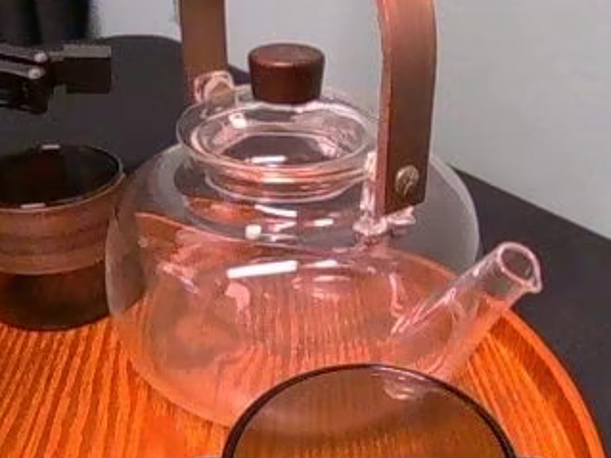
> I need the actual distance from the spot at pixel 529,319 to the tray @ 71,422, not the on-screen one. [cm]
Approximately 20.2 cm
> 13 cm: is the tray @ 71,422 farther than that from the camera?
Yes
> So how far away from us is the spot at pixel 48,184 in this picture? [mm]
Approximately 362 mm
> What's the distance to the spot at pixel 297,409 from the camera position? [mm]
Approximately 186 mm
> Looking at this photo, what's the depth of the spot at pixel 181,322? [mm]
Approximately 257 mm
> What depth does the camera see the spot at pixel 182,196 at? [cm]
Approximately 26.8 cm
